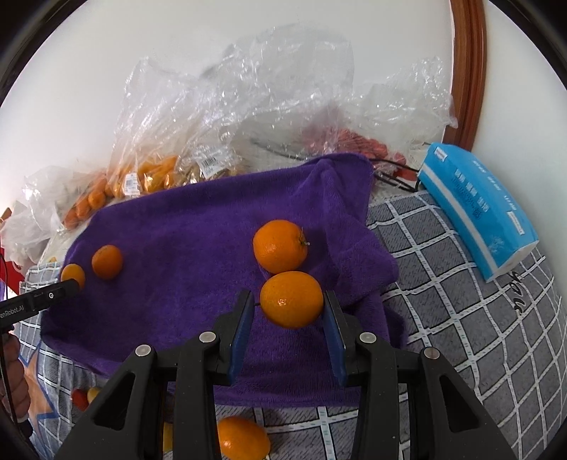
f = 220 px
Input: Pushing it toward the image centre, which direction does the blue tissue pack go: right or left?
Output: Left
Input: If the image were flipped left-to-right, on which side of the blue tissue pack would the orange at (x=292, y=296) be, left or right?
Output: Right
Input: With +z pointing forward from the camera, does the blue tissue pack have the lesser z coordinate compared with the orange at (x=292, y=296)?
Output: No
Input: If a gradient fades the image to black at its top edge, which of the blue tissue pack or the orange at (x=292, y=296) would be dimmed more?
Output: The blue tissue pack
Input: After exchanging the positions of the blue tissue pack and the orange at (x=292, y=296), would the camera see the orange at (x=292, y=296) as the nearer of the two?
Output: No
